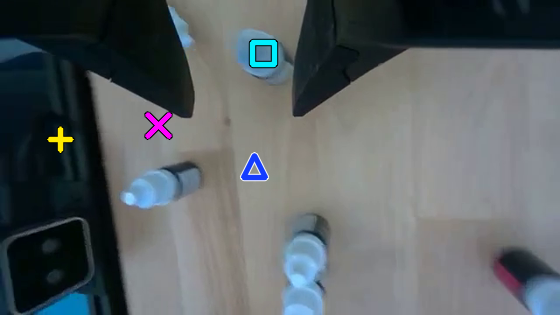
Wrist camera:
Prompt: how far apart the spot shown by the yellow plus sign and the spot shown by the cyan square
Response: 0.158 metres.

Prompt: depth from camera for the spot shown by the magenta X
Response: 0.181 metres.

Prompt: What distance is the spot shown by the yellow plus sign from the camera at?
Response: 0.188 metres.

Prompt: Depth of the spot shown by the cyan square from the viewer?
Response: 0.123 metres.

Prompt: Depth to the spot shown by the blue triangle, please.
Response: 0.167 metres.

